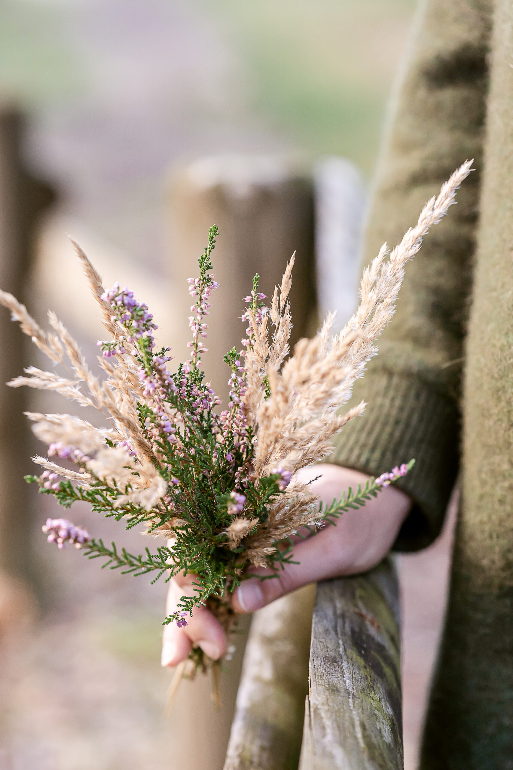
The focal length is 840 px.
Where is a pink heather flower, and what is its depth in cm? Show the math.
Location: (65, 533)
Endpoints: (41, 527), (88, 539)
Apparent span = sqrt((88 - 41)^2 + (539 - 527)^2) = 49 px
Real span: about 2.5 cm
Depth = focal length * real span / apparent span = 840 * 2.5 / 49 = 42.9 cm
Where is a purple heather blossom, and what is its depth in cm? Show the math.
Location: (200, 312)
Endpoints: (194, 367), (207, 272)
Apparent span = sqrt((207 - 194)^2 + (367 - 272)^2) = 96 px
Real span: about 5.3 cm
Depth = focal length * real span / apparent span = 840 * 5.3 / 96 = 46.4 cm
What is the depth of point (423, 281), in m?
0.614
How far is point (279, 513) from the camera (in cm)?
47.4
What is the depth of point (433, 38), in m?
0.624
